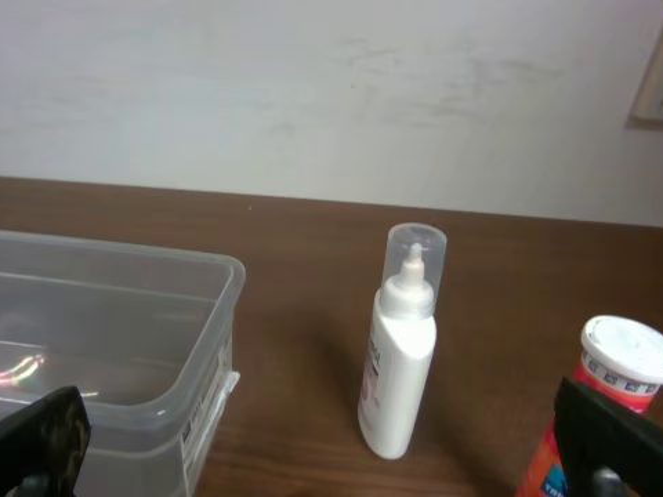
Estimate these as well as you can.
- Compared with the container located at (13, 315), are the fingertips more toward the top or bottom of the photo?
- The fingertips are nearer the bottom of the photo than the container located at (13, 315).
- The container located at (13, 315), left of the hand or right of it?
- That's left.
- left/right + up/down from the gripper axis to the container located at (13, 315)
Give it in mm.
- Aligning the claw with the container located at (13, 315) in the end effector's frame takes 216 millimeters left and 112 millimeters down.
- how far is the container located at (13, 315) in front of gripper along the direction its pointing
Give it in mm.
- About 206 millimeters, forward only.
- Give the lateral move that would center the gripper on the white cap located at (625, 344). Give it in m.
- About 0.124 meters right.
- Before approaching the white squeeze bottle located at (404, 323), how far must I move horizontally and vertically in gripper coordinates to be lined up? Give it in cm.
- The sideways and vertical offset from the gripper's axis to the white squeeze bottle located at (404, 323) is 5.3 centimeters right and 6.4 centimeters down.
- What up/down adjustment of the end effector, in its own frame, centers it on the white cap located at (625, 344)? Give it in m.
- In the gripper's own frame, the vertical correction needed to align with the white cap located at (625, 344) is 0.035 meters down.
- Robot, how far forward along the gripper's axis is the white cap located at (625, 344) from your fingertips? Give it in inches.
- The white cap located at (625, 344) is 2.8 inches ahead.
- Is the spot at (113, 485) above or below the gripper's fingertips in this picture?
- The spot at (113, 485) appears below the gripper's fingertips in the picture.
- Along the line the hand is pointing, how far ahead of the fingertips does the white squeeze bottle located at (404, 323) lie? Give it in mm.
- It's 127 millimeters.
